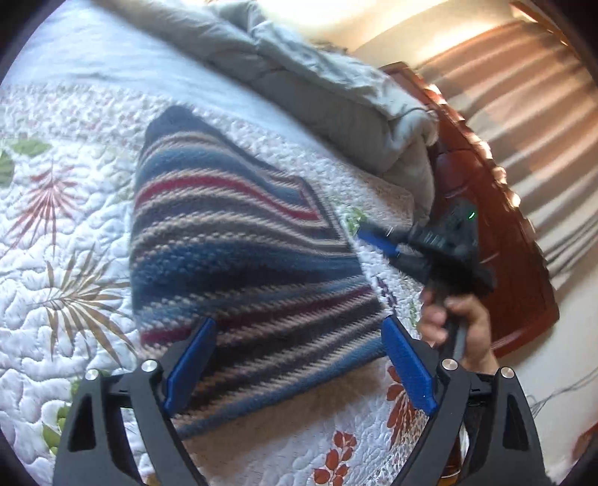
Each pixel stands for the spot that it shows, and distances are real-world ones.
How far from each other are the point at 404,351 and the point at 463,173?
112.8 cm

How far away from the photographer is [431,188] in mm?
794

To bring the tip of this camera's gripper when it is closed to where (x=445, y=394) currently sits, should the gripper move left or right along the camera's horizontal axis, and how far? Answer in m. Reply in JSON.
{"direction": "right", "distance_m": 0.050}

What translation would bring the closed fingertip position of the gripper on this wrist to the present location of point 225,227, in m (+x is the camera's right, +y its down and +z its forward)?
(-0.045, -0.052, 0.005)

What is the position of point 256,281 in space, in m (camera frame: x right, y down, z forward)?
(-0.028, 0.017, 0.148)

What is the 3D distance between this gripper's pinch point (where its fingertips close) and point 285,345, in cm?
4.2

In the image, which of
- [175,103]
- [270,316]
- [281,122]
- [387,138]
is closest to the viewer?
[270,316]

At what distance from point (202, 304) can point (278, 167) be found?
332mm

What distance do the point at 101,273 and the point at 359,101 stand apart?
67.4 centimetres

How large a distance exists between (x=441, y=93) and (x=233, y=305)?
1.45 metres

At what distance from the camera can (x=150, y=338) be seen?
0.10 meters

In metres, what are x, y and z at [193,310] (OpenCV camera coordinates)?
(-0.057, 0.030, 0.113)

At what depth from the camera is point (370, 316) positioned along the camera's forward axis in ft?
0.78

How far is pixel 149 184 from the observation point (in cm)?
12.7

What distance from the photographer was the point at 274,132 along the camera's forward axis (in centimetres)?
45.5

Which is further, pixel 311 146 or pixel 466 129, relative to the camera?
pixel 466 129

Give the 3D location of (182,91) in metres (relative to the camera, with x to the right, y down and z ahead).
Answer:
(-0.234, -0.330, 0.329)

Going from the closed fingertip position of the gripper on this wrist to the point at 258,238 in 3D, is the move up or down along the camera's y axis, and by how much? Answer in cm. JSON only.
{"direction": "up", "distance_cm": 4.6}

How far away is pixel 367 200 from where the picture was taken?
598 millimetres

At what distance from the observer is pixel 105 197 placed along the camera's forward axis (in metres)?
0.16

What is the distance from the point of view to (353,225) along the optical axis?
0.47 m

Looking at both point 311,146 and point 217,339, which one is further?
point 311,146

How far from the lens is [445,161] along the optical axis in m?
0.88

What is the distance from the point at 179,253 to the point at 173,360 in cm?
6.0

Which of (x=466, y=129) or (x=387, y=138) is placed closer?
(x=387, y=138)

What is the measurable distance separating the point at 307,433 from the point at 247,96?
0.67 metres

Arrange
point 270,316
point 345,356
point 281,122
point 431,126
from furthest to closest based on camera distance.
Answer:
point 431,126 > point 281,122 > point 345,356 > point 270,316
